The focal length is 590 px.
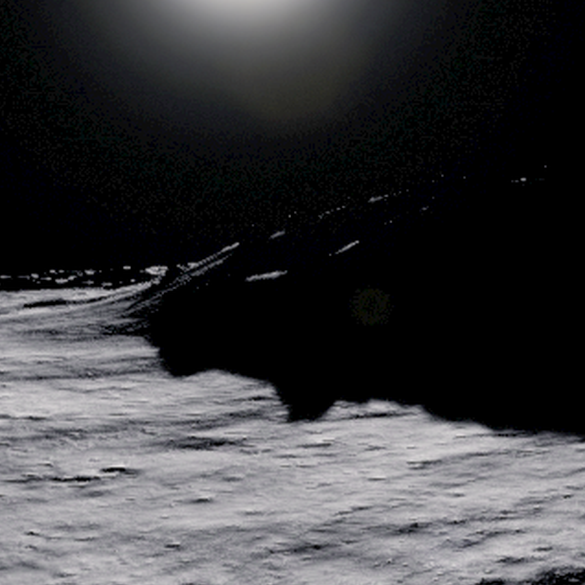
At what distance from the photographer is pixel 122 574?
10944mm

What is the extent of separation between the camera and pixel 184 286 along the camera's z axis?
65161 millimetres

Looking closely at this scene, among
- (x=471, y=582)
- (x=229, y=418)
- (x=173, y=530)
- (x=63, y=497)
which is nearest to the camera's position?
(x=471, y=582)

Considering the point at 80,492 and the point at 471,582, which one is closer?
the point at 471,582

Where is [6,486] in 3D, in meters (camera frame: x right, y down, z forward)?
(-7.60, 5.46, 16.92)

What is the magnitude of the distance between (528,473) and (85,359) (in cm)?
3578

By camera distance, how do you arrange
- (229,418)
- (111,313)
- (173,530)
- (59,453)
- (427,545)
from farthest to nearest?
(111,313) → (229,418) → (59,453) → (173,530) → (427,545)

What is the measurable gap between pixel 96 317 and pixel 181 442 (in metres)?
49.3

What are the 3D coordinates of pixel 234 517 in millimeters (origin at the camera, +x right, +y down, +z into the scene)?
(-1307, 5183, 13086)

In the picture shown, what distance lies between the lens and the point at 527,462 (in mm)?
13979

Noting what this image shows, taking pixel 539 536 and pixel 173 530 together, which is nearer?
pixel 539 536

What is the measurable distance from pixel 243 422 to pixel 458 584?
46.8 feet

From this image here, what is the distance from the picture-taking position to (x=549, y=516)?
1086 centimetres

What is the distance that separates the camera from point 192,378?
33.6m

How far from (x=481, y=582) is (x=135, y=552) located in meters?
7.00

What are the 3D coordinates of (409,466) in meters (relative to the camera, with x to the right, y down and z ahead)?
(3.16, 4.79, 15.21)

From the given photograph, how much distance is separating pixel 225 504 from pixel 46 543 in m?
3.72

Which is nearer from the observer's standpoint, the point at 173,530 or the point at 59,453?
the point at 173,530

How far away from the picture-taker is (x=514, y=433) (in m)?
16.4

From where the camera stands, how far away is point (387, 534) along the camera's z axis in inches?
440

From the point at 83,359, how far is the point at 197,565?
113 feet

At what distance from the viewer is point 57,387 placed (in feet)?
108

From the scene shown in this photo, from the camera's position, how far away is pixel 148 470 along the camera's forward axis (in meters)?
17.5
